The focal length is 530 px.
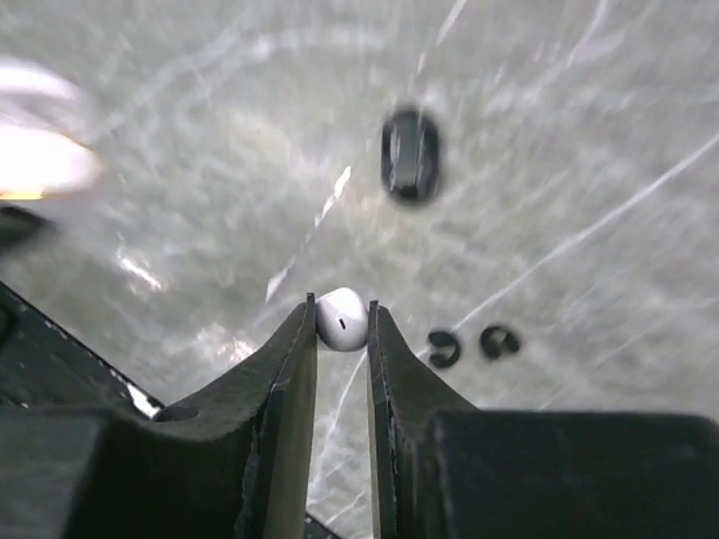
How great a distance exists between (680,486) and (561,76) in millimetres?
393

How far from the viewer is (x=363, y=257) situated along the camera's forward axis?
373 mm

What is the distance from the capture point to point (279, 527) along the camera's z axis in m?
0.079

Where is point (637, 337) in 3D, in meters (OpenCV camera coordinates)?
(0.184, 0.045, 0.346)

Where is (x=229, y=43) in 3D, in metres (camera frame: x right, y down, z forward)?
(-0.102, -0.177, 0.405)

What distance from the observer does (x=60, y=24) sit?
0.425 metres

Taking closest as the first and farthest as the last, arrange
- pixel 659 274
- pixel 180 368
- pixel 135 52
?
pixel 659 274, pixel 180 368, pixel 135 52

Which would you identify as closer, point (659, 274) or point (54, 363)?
point (659, 274)

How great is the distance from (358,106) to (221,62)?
0.115 meters

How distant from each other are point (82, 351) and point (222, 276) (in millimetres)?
119

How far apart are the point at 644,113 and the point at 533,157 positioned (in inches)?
3.27

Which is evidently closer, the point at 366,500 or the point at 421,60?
the point at 366,500

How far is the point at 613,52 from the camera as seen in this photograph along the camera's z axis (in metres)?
0.369

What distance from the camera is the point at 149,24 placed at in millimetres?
415

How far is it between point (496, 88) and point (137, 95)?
276 mm

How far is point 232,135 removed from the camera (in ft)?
1.298

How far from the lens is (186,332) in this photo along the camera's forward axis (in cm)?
38.2

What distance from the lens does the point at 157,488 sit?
42 millimetres

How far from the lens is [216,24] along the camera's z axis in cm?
40.8

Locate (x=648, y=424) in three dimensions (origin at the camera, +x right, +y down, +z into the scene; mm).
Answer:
(18, 10, 33)

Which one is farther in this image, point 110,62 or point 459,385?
point 110,62

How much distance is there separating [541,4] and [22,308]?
45.1 centimetres

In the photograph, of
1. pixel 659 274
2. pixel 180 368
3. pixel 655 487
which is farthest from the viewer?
pixel 180 368
